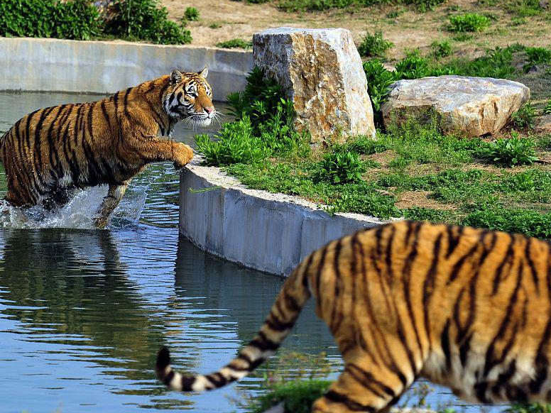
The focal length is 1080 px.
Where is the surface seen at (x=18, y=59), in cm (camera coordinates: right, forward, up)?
(-520, 2198, 298)

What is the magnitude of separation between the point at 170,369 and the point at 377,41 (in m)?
16.8

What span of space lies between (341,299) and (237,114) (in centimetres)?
916

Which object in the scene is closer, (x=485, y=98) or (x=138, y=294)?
(x=138, y=294)

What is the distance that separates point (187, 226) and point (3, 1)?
1171cm

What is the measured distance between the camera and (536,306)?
5.25 m

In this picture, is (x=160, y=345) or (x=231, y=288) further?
(x=231, y=288)

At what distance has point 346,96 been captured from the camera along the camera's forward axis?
44.5 ft

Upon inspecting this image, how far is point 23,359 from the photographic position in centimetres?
803

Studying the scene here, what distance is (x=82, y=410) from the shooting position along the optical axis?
6.89m

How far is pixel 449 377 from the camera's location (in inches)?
206

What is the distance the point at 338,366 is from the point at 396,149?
5.53m

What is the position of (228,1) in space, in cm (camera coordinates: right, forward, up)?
(-111, 2583, 487)

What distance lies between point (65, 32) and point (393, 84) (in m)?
10.6

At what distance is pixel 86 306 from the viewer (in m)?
9.67

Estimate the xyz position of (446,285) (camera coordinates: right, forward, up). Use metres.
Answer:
(0.83, 5.22, -0.38)

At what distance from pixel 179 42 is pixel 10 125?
6268 millimetres

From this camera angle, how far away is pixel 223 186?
37.6ft

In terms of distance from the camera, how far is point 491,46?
20.2 metres

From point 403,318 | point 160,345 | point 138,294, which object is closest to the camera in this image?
point 403,318

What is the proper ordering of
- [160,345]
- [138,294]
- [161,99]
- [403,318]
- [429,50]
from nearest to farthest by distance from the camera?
[403,318]
[160,345]
[138,294]
[161,99]
[429,50]

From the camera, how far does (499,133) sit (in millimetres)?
14159

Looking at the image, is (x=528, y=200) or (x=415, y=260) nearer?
(x=415, y=260)
